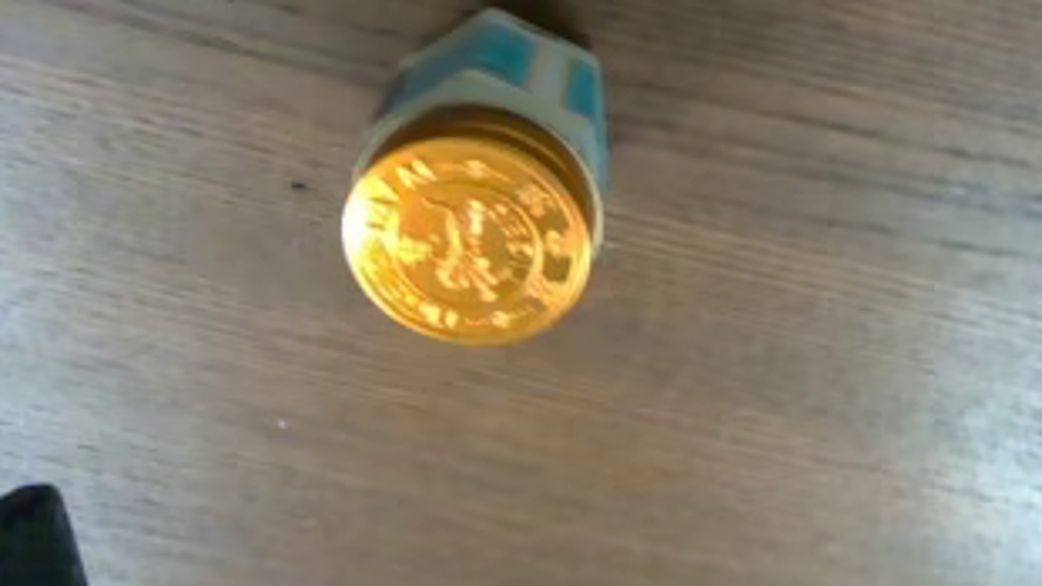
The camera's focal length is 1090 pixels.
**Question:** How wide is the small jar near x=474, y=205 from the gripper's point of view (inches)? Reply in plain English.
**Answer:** A grasp on the small jar near x=474, y=205 requires a jaw opening of about 1.6 inches.

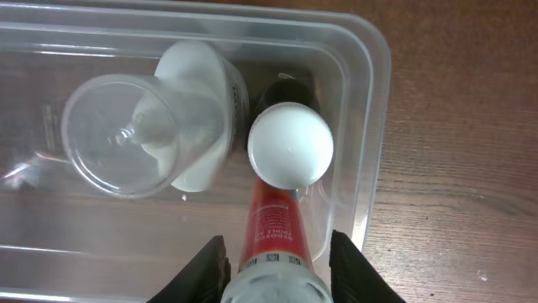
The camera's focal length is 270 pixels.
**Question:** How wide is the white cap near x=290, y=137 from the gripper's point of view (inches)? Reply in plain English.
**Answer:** A grasp on the white cap near x=290, y=137 requires a jaw opening of about 1.2 inches.

